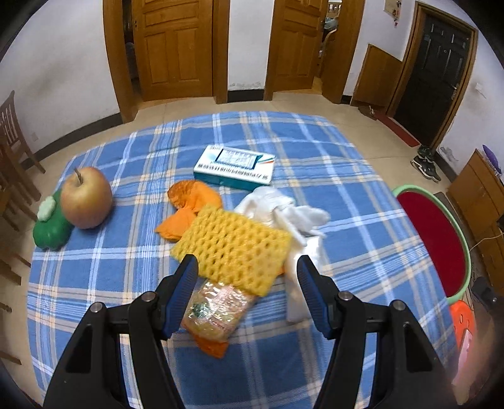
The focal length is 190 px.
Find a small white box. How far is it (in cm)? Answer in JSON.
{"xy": [221, 165], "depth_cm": 21.7}
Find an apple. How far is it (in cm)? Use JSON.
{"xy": [86, 192], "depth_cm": 14.5}
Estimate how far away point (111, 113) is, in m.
1.246
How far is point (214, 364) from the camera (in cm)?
11.3
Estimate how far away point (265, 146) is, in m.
0.271
